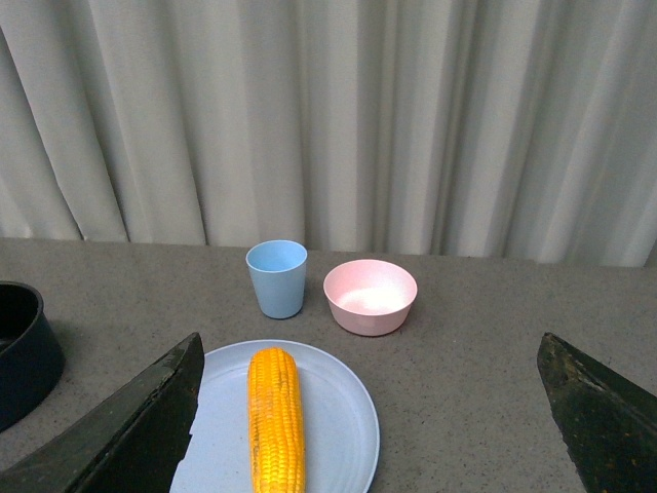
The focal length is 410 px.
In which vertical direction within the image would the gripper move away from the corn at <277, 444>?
up
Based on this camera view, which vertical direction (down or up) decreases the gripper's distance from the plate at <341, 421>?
down
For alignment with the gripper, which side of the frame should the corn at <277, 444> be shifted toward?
right
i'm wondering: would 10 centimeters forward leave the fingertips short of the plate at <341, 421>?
yes
